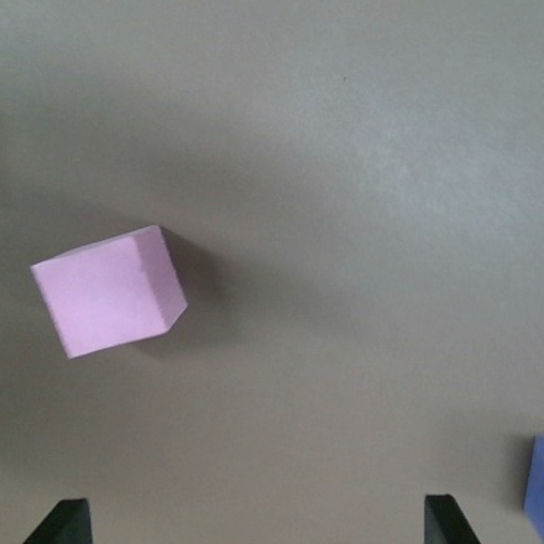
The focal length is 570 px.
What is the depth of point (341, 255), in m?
0.37
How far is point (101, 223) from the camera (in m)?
0.37
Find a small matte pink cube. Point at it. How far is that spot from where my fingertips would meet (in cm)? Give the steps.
Where the fingertips would meet: at (260, 503), depth ≈ 16.4 cm
Small matte pink cube: at (110, 291), depth ≈ 31.9 cm
Ahead = object depth − fingertip depth = 31.9 − 16.4 = 15.5 cm
Right of the fingertips ≈ -9.5 cm
Down from the fingertips ≈ -6.3 cm
Distance = √(ahead² + right² + down²) = √(15.5² + (-9.5)² + (-6.3)²) = 19.2 cm
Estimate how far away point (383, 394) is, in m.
0.40
